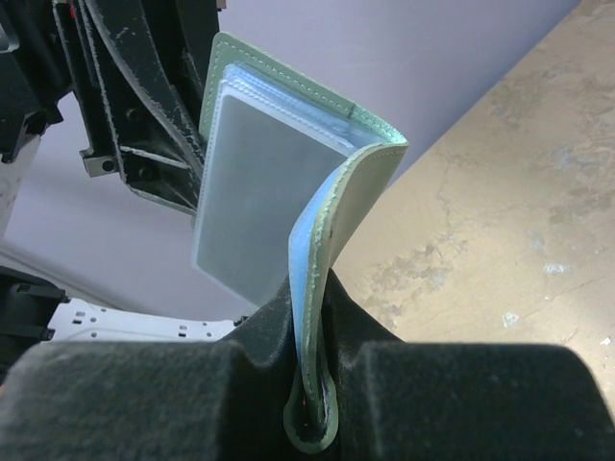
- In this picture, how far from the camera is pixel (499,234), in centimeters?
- Its depth is about 45.9 cm.
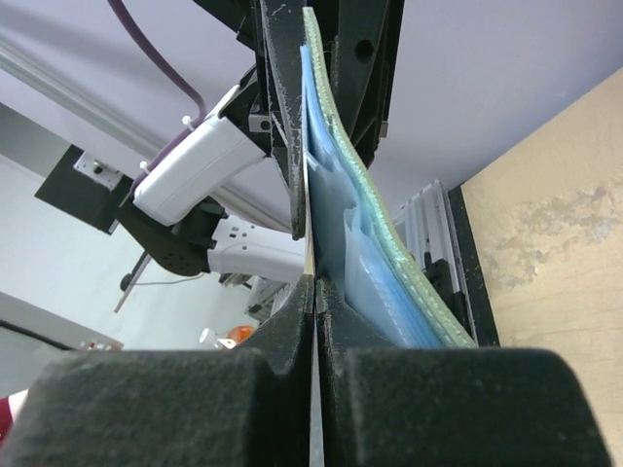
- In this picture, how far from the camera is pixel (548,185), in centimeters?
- Its depth is about 51.4 cm.
